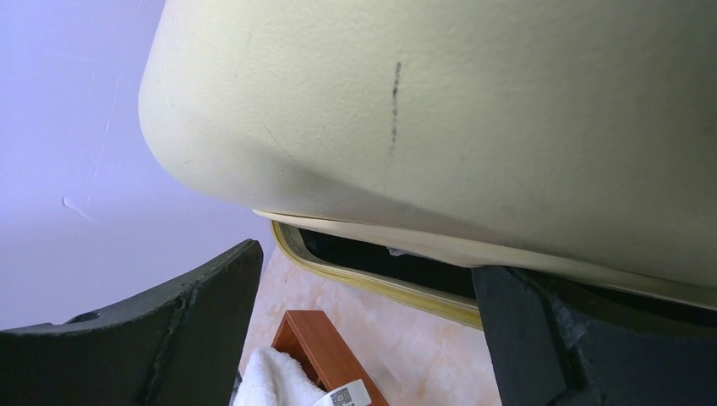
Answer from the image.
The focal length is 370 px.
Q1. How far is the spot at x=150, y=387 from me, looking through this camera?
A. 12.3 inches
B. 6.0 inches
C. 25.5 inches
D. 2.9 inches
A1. D

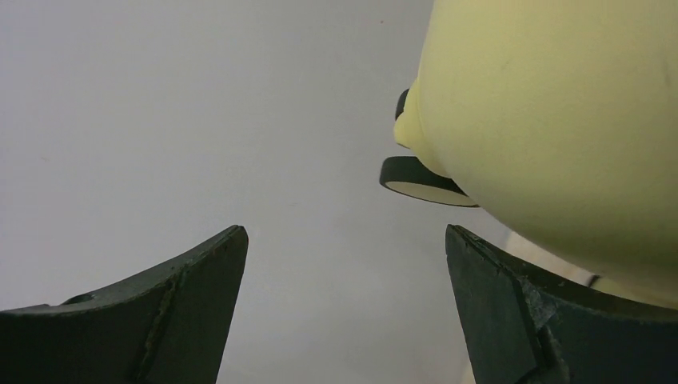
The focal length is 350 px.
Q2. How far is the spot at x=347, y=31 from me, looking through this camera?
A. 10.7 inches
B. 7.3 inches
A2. A

